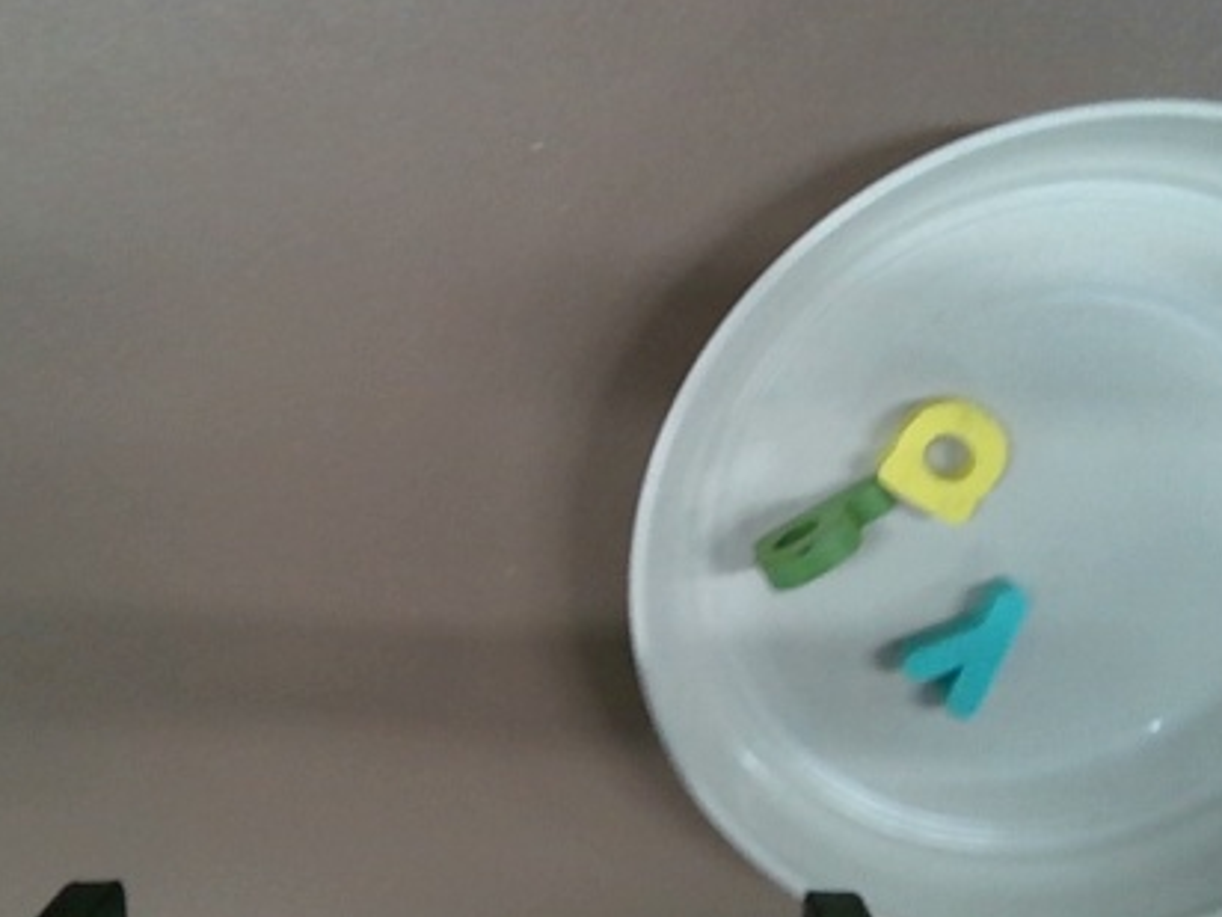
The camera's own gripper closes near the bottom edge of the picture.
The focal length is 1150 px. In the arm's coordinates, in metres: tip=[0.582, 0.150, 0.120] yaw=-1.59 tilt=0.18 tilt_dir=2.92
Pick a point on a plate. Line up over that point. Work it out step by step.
Plate: at (1217, 316)
Where the gripper would land: (518, 598)
Error right in the picture: about 0.155 m
Error up in the picture: about 0.070 m
Picture right, in the arm's axes = (cos(yaw), sin(yaw)) = (cos(-1.59), sin(-1.59)) = (-0.019, -1.000)
Picture up, in the arm's axes = (-sin(yaw), cos(yaw)) = (1.000, -0.019)
Move = error right * picture right + error up * picture up = 0.155 * (-0.019, -1.000) + 0.070 * (1.000, -0.019) = (0.067, -0.156) m
Target = tip + move = (0.582, 0.150) + (0.067, -0.156) = (0.649, -0.006) m
Length of the move = sqrt(0.067^2 + (-0.156)^2) = 0.170 m
Lined up before the move (within 0.02 m)? 0.170 >= 0.02, so no
